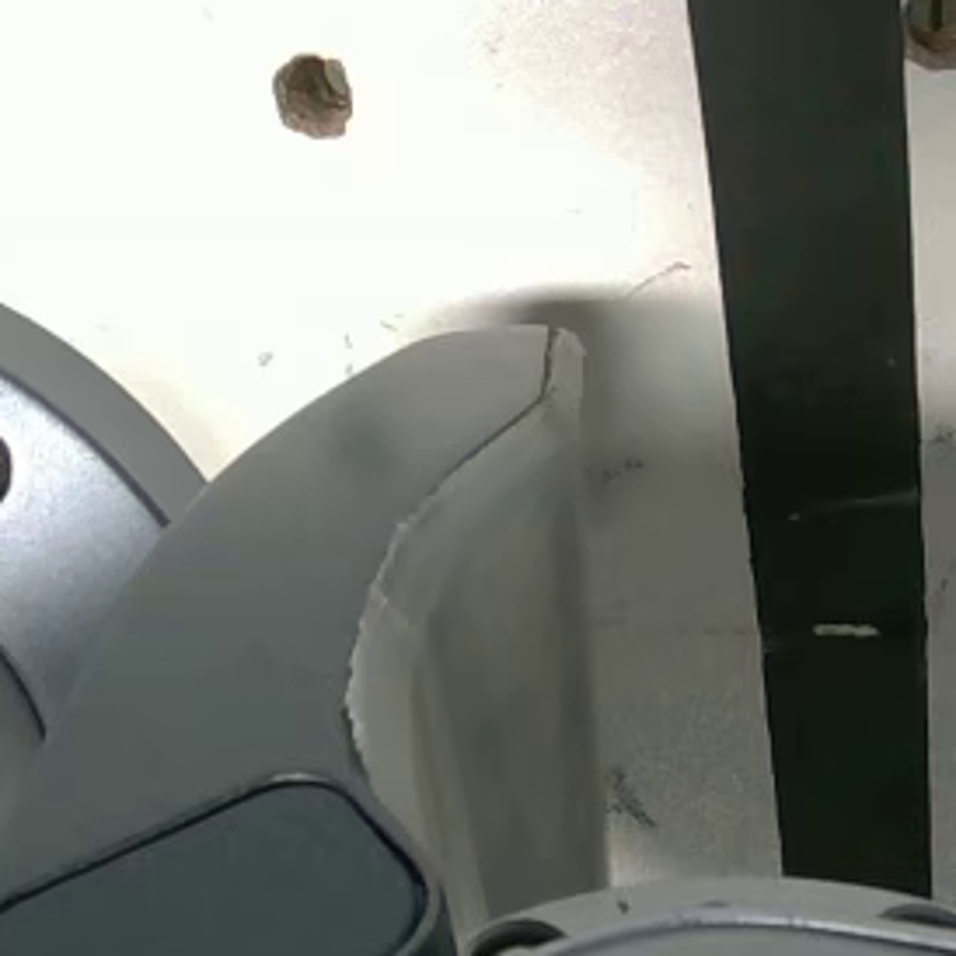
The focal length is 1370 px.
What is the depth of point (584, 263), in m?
0.148
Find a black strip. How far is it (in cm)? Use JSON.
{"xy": [828, 402], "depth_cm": 15.1}
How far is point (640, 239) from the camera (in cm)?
14.5
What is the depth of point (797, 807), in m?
0.182
